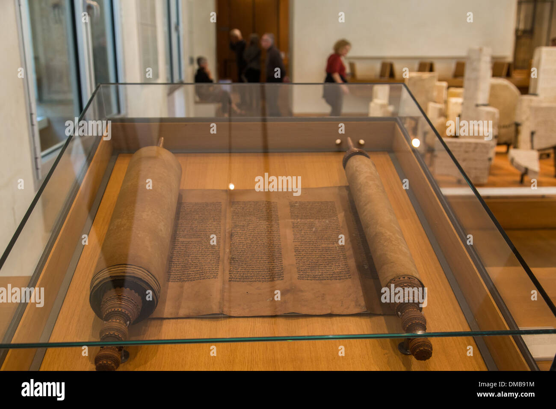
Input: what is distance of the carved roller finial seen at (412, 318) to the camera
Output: 1.633 metres.
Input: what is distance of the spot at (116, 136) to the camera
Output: 2.202 metres.
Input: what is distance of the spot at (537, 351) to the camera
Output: 1.621 metres.
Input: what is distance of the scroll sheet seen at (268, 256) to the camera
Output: 1.793 metres.
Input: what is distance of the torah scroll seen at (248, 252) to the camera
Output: 1.804 metres.
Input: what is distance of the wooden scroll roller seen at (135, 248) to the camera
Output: 1.721 metres.
